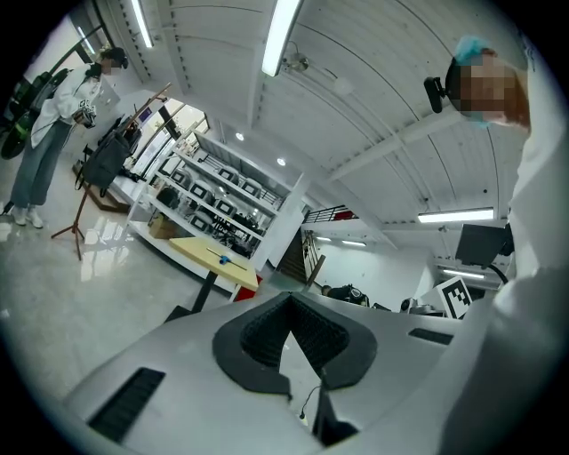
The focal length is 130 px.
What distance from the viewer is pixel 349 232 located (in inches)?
206.27

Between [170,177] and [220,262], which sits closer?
[220,262]

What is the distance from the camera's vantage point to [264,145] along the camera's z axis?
244.9 centimetres

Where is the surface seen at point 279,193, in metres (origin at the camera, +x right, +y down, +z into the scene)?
(-0.153, -0.641, 2.383)

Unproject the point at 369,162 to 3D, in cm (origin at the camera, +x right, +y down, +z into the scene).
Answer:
(122.7, -100.8, 173.6)

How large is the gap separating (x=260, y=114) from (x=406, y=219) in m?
3.81

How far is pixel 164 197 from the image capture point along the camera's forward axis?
1.66 metres

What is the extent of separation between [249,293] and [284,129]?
2875 millimetres

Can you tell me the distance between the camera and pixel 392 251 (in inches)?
150.36

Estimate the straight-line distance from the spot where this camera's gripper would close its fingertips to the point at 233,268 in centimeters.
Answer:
88.5

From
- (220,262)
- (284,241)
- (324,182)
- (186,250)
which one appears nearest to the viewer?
(186,250)

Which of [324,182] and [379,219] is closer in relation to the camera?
[324,182]

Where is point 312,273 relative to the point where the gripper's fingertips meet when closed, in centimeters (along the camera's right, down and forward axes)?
(90.0, 161.1, 472.6)

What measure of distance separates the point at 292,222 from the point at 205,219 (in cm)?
329.4

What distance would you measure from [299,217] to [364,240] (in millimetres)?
2823

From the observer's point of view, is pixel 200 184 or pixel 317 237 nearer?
pixel 200 184

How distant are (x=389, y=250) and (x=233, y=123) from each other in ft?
18.55

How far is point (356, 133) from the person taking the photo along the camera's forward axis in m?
1.59

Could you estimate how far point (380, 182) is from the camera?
2162 mm

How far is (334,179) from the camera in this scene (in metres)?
2.59

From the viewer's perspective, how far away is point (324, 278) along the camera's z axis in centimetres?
589.1

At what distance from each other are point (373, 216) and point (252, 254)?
3.08 m

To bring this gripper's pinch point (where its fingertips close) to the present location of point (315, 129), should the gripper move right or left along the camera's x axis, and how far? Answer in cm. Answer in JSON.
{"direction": "right", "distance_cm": 43.6}

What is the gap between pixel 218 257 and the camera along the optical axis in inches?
36.15

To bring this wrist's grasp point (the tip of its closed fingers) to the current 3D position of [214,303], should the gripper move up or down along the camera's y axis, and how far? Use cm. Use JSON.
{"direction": "down", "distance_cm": 88.5}

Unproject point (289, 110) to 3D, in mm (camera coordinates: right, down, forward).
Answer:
(20, -1896, 1751)

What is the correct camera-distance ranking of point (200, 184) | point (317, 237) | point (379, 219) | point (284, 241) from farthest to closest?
point (317, 237) → point (284, 241) → point (379, 219) → point (200, 184)
